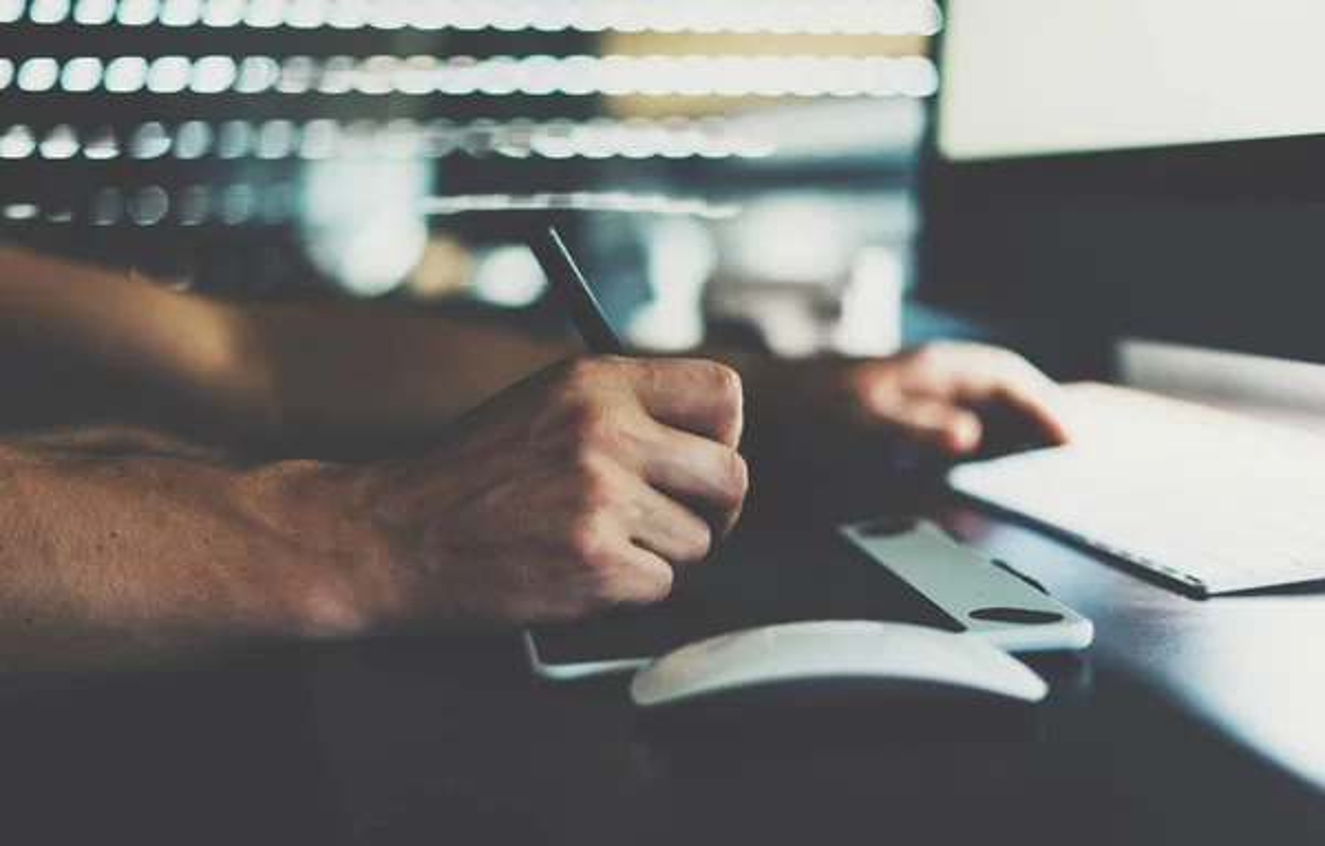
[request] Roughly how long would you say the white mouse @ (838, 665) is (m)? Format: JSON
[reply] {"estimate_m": 0.103}
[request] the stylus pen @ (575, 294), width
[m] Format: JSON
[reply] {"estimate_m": 0.011}
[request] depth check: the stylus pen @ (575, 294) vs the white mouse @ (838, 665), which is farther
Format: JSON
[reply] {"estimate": "stylus pen"}
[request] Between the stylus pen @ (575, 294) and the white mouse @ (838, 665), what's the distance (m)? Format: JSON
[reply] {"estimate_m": 0.221}
